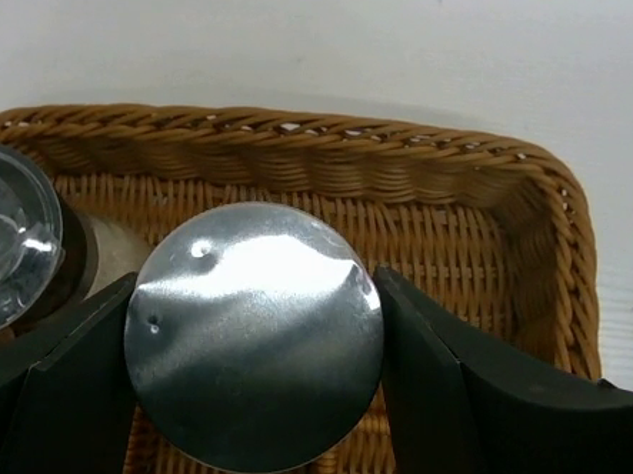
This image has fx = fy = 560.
The camera is separated from the silver-lidded bottle @ [249, 357] by 5 in.
The wicker tray @ [292, 136] appears at a camera distance of 10 in.
Of the point at [173, 344] and the point at [40, 340], the camera is closer to the point at [40, 340].
Measured point to point, the wicker tray @ [292, 136] and the point at [40, 340] are 7 in apart.
The nearer to the camera, of the point at [275, 219] and the point at [65, 109], is the point at [275, 219].
The point at [517, 293] lies at roughly 11 in from the camera.
In camera coordinates, the point at [175, 380] has a depth of 5 in.
